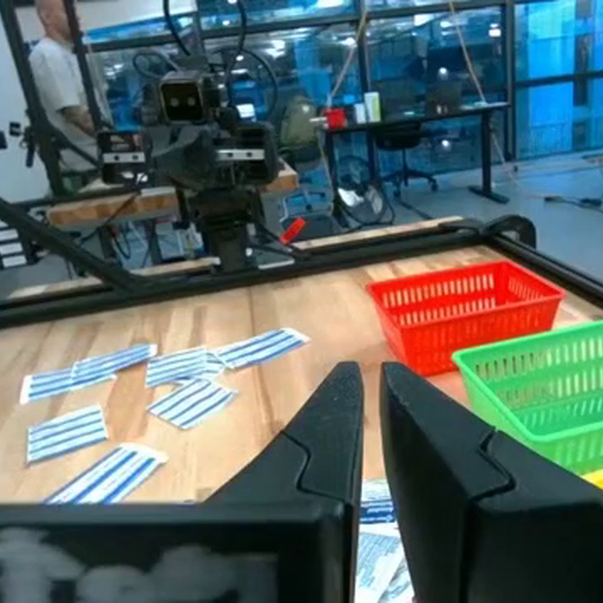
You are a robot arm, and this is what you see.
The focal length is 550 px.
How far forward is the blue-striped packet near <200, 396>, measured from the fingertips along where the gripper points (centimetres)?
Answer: approximately 33.3 centimetres
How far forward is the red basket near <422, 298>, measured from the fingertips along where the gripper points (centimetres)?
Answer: approximately 41.9 centimetres
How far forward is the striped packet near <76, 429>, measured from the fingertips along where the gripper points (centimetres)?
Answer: approximately 29.7 centimetres
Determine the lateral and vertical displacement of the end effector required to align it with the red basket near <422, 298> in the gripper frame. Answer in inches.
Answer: right: 3.4 inches, down: 5.5 inches
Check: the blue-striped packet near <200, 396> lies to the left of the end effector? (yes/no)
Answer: yes
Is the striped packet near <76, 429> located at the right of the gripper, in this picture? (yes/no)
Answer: no
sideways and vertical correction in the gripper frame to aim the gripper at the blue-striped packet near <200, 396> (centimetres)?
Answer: left: 12.5 centimetres, down: 20.0 centimetres
